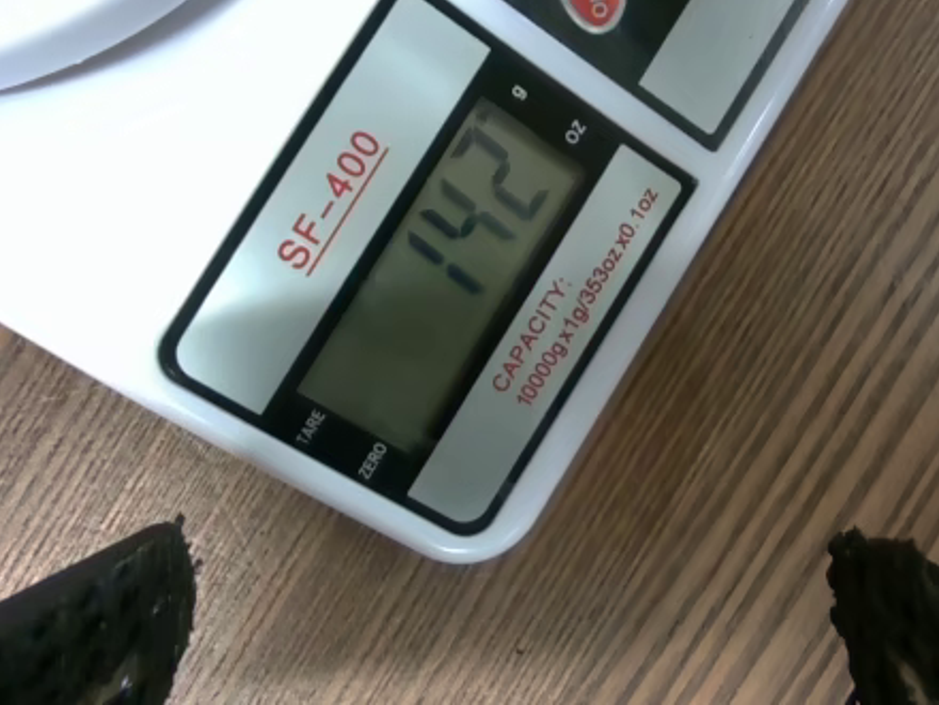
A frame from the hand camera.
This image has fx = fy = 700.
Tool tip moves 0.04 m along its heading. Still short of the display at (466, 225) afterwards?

no

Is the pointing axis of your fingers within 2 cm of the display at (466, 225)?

no

